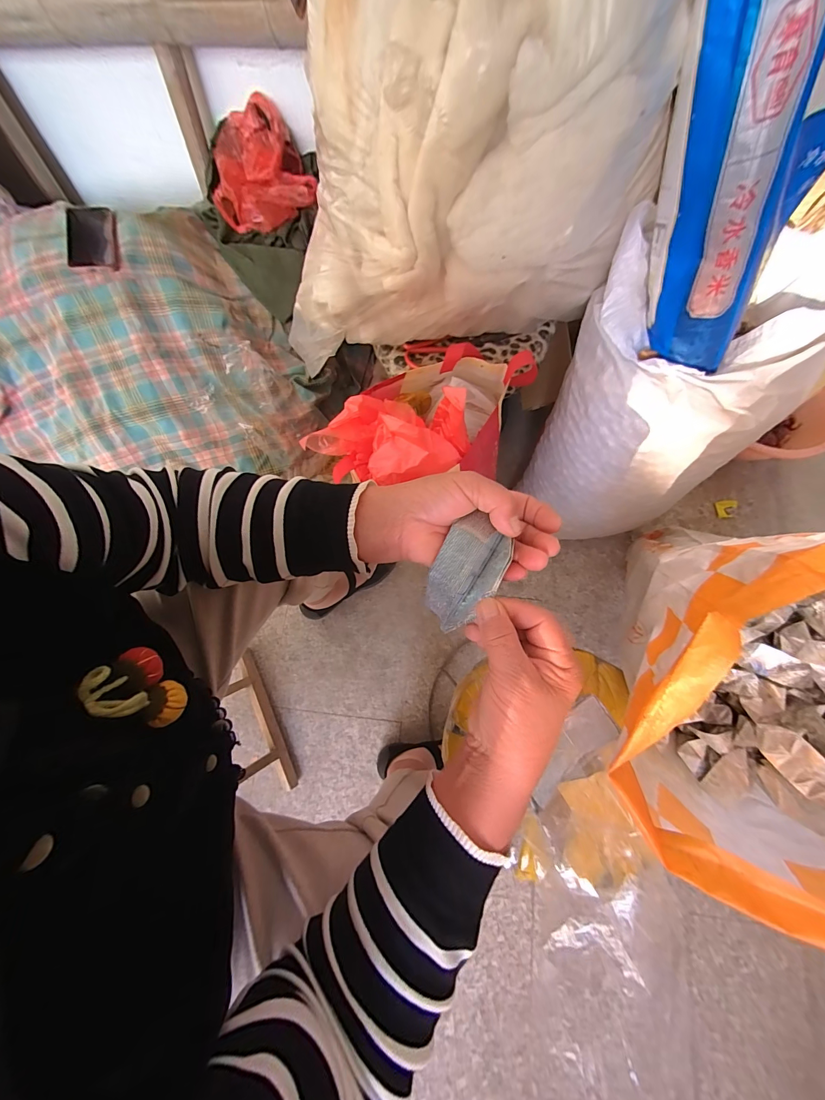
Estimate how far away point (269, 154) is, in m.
0.64
